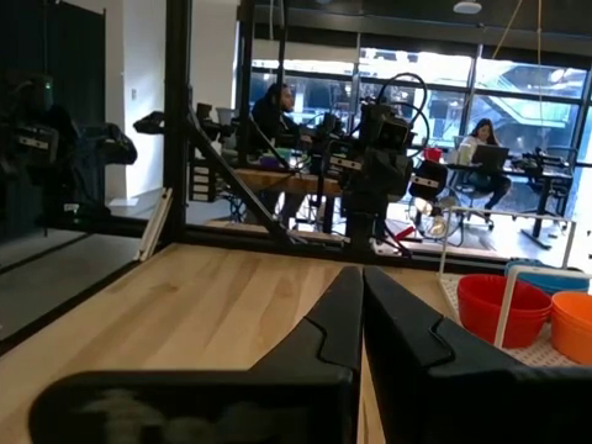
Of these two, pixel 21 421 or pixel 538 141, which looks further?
pixel 538 141

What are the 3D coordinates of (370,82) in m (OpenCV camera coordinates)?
(0.875, -1.631, 4.605)

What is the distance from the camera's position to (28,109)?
71.7cm

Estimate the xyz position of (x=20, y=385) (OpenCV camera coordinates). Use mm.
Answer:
(-248, 148, 384)

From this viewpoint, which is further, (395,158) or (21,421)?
(395,158)

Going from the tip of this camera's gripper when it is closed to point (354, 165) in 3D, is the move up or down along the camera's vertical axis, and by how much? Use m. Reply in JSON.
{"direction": "up", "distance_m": 0.105}

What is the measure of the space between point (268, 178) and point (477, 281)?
131.5 centimetres

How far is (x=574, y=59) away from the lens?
162.60 inches

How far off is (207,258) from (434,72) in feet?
14.685

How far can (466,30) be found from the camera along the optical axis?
4.297 metres

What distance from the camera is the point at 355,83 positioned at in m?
4.638

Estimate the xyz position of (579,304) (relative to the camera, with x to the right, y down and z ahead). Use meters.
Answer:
(0.394, 0.114, 0.523)

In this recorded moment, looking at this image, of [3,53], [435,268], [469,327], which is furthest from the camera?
[3,53]

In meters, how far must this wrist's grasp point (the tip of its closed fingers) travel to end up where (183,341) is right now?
0.407

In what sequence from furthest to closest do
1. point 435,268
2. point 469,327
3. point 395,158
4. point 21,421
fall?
point 435,268 → point 395,158 → point 469,327 → point 21,421

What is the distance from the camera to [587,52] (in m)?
4.078

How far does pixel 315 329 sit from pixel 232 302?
1.693 feet

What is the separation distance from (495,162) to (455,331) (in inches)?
170.25

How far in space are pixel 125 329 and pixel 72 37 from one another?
342.9 cm

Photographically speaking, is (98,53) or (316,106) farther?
(316,106)

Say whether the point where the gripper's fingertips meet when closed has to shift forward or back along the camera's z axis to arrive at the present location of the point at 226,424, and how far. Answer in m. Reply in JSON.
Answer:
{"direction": "back", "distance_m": 0.072}

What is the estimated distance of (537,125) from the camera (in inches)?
169.89

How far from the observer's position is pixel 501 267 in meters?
0.760

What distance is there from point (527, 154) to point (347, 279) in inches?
184.04

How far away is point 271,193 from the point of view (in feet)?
6.179

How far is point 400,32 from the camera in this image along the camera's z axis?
14.589 ft

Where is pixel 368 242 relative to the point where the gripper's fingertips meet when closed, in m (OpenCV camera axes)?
(0.120, 0.021, 0.661)
